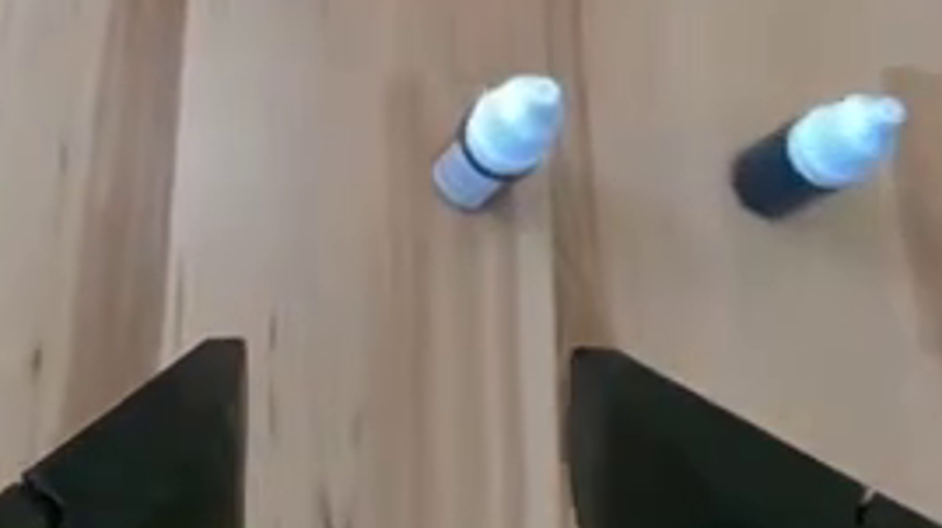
Can I get the width of the bottle at x=509, y=127?
1.8 centimeters
